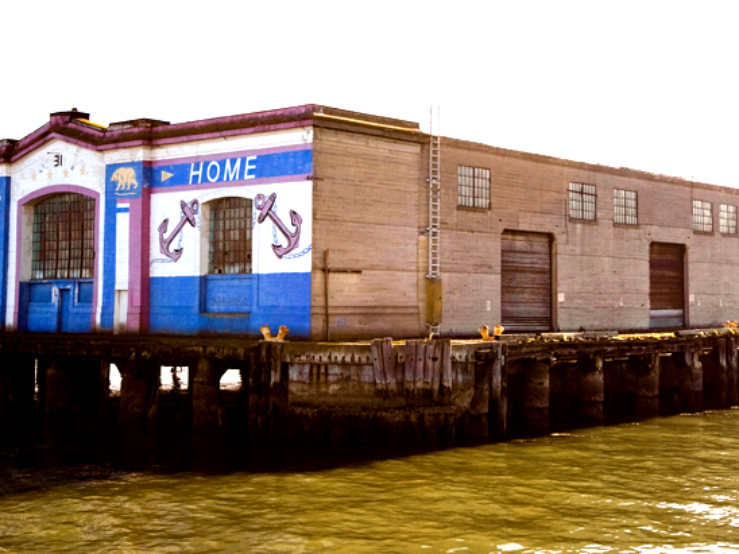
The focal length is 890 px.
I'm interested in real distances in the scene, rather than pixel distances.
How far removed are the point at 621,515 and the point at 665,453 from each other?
613 centimetres

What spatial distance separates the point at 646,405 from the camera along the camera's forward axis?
89.6 feet

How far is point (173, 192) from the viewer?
26.4 metres

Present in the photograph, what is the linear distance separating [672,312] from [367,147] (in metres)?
16.4

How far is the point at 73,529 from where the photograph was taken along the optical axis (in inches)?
556

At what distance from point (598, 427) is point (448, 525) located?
11114 millimetres

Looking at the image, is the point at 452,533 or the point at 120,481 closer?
the point at 452,533

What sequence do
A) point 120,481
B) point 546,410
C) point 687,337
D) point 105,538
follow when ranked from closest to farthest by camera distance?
point 105,538
point 120,481
point 546,410
point 687,337

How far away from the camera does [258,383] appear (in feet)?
69.2

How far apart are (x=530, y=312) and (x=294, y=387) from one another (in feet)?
37.3

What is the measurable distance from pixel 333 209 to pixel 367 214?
1.22m

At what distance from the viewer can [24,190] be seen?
3085 centimetres

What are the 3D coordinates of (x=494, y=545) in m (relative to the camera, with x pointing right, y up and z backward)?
(1.83, -3.93, -13.02)

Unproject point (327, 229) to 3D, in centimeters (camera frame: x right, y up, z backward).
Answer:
(-114, 126, -2369)

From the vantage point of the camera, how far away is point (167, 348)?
74.2 ft

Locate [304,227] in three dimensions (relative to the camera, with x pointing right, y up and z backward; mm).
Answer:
(-1738, 1329, -23559)

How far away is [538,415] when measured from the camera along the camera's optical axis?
2384 cm

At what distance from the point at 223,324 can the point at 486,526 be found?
12.9m

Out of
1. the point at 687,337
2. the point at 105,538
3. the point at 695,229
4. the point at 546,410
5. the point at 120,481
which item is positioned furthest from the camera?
the point at 695,229

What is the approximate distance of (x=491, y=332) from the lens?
26851 millimetres

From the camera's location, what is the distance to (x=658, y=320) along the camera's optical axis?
113ft

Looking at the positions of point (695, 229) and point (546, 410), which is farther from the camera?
point (695, 229)

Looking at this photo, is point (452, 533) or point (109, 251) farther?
point (109, 251)
